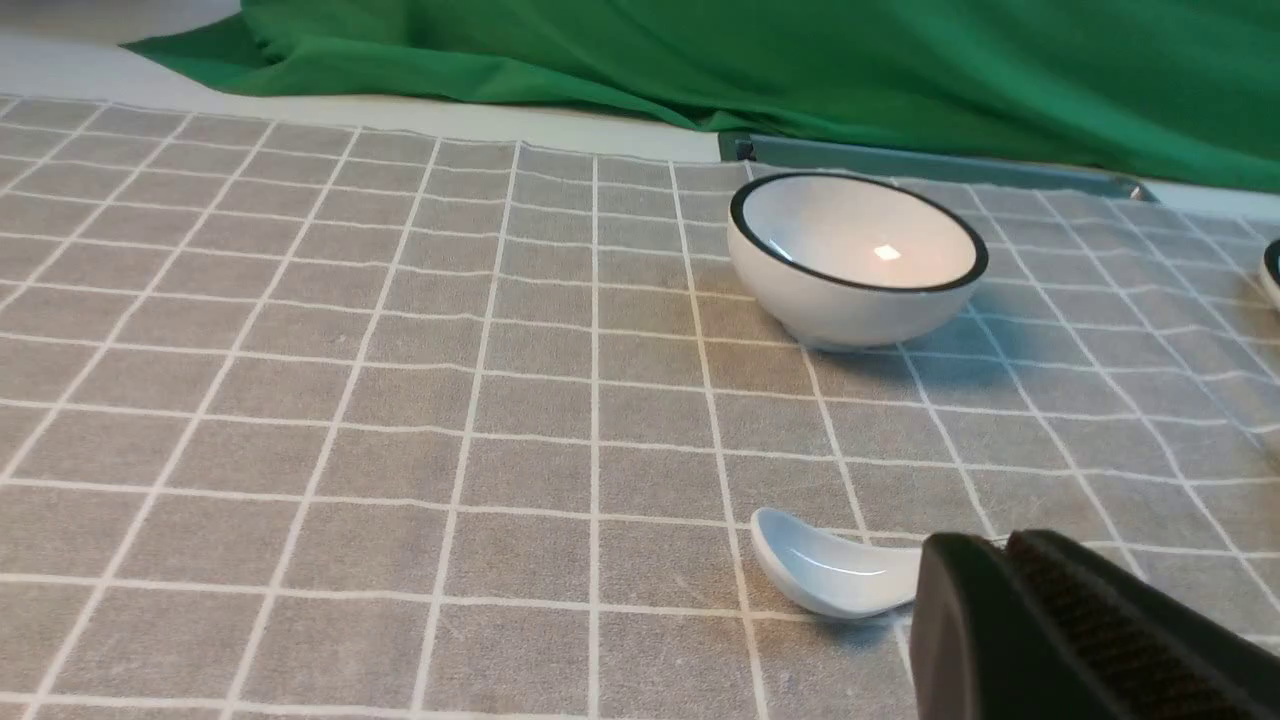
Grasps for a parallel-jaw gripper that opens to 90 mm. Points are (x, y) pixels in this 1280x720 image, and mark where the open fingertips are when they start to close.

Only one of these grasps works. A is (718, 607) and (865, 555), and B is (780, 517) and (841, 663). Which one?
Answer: B

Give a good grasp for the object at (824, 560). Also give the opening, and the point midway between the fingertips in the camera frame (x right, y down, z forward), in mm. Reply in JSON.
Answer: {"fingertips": [[812, 521], [865, 659]], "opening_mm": 56, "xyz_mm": [61, 68, 288]}

